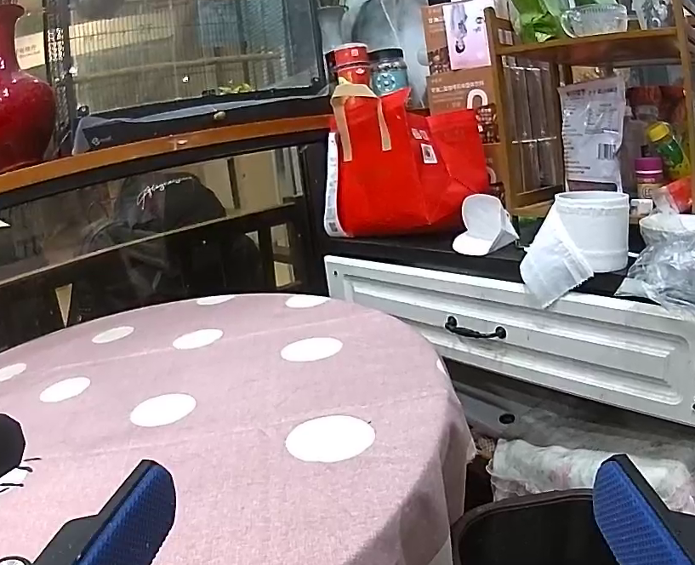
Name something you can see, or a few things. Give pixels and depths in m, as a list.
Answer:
- dark trash bin (555, 562): 0.521 m
- toilet roll (589, 234): 0.605 m
- cluttered white drawer cabinet (589, 340): 0.628 m

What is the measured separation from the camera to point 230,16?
3.752ft

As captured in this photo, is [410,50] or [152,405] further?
[410,50]

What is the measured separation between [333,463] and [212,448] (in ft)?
0.368

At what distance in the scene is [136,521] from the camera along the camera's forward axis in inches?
3.65

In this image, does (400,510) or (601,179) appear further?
(601,179)

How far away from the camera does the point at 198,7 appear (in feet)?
3.574

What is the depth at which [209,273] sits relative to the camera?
1.610 m

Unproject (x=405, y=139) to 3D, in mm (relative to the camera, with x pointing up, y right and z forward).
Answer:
(247, 97, 877)

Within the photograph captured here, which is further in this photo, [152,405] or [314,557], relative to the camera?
[152,405]

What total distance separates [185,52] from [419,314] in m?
0.778

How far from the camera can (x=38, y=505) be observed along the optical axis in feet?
1.131

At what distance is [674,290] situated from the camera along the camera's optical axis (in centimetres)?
48.9

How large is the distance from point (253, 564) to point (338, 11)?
1.486 meters

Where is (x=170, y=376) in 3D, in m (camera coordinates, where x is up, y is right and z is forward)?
(-0.107, -0.207, 0.578)

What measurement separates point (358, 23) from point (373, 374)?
1256 millimetres

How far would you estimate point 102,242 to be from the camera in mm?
1541

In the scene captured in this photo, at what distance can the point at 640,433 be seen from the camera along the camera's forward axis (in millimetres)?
670
